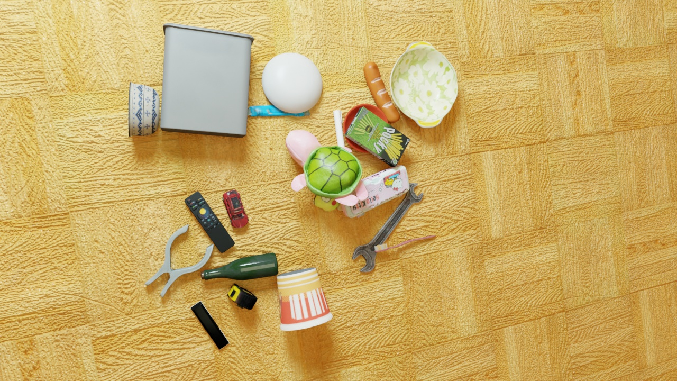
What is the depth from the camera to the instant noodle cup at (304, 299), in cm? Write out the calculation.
Edges: (294, 270), (307, 328)
Physical size across the line of sight: about 13.9 cm
Apparent size = sqrt((307 - 294)^2 + (328 - 270)^2) = 59 px
Focal length: about 490 px
Depth = focal length * physical size / apparent size = 490 * 13.9 / 59 = 115.4 cm
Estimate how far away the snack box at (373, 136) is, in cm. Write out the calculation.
Edges: (347, 122), (399, 158)
Physical size across the line of sight: about 15.6 cm
Apparent size = sqrt((399 - 347)^2 + (158 - 122)^2) = 63 px
Depth = focal length * physical size / apparent size = 490 * 15.6 / 63 = 121.3 cm
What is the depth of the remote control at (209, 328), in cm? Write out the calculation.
Edges: (195, 304), (224, 346)
Physical size across the line of sight: about 12.0 cm
Apparent size = sqrt((224 - 195)^2 + (346 - 304)^2) = 51 px
Depth = focal length * physical size / apparent size = 490 * 12.0 / 51 = 115.3 cm
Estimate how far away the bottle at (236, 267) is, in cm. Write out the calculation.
Edges: (201, 275), (277, 263)
Physical size across the line of sight: about 18.0 cm
Apparent size = sqrt((277 - 201)^2 + (275 - 263)^2) = 77 px
Depth = focal length * physical size / apparent size = 490 * 18.0 / 77 = 114.5 cm
